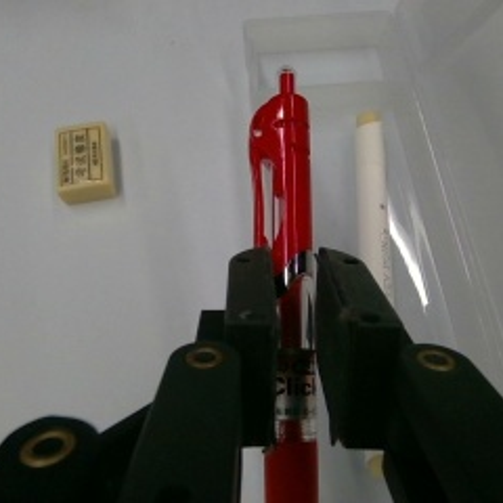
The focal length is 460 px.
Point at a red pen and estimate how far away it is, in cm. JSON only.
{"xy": [279, 124], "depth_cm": 9.7}
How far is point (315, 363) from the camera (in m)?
0.09
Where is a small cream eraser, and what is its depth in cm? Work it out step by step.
Pixel: (84, 170)
Opposite edges: (78, 124), (88, 199)
Size in pixels = sqrt((88 - 78)^2 + (199 - 124)^2) = 76 px
Real size ≈ 3.4 cm
Depth = focal length * real size / size in pixels = 460 * 3.4 / 76 = 20.6 cm
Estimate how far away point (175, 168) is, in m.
0.21
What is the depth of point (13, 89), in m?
0.23
